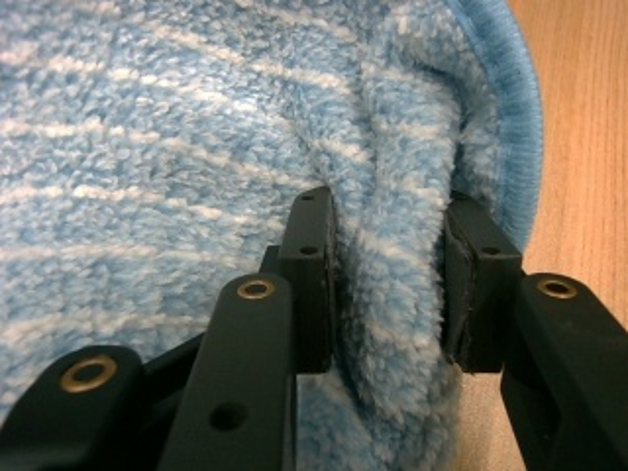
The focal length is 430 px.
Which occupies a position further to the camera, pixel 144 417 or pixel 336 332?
pixel 336 332

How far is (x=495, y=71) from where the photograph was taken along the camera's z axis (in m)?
0.085

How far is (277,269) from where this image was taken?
0.086 metres

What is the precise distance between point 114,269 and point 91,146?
0.037 meters

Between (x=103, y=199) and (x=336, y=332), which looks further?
(x=103, y=199)

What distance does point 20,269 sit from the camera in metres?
0.105

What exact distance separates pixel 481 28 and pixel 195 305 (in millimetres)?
88

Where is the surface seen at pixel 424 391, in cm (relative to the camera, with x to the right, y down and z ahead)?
(2.1, 3.0, 8.0)

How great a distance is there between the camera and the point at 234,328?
0.212 ft

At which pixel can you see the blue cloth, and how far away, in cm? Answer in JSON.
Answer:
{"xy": [181, 148], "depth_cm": 11.9}

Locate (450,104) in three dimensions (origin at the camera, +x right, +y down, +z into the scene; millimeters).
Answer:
(30, -29, 92)

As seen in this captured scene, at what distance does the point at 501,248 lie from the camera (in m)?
0.074

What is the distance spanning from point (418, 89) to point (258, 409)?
7.5 centimetres

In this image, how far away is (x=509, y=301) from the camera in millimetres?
74

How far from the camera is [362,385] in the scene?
86 mm

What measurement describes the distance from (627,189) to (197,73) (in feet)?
0.455

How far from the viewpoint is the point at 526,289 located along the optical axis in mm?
69

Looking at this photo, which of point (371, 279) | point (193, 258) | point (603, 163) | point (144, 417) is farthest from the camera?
point (603, 163)
